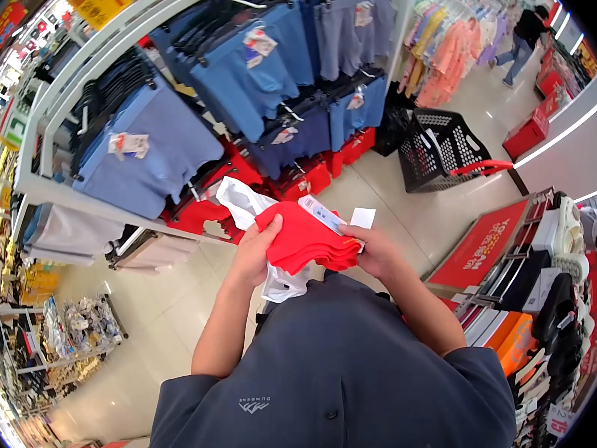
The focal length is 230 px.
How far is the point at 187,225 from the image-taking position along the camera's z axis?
0.764 metres

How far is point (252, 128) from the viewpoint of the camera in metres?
0.605

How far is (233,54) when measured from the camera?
378 mm

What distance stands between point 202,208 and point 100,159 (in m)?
0.528

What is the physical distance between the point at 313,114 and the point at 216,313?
66.1cm

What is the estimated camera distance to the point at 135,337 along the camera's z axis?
1394mm

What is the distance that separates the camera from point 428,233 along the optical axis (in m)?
1.425

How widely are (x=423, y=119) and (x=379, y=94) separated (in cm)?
53.0

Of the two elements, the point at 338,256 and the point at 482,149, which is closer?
the point at 338,256

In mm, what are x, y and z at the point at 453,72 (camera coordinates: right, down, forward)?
(810, -760, 770)

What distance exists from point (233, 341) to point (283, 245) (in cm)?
18.5

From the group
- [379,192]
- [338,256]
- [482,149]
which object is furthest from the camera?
[379,192]

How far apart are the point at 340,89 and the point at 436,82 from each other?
627mm

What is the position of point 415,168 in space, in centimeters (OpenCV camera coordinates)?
(68.8, -32.3, 119.3)

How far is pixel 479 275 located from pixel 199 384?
1074 millimetres

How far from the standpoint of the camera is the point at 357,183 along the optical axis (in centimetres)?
150.7

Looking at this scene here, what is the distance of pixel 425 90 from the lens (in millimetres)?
960

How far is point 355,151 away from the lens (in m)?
1.234

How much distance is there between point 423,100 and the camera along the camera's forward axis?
1.029 meters

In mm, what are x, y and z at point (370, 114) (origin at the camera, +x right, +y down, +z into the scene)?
(327, -482, 905)

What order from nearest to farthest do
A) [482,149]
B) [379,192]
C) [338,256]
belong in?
[338,256]
[482,149]
[379,192]
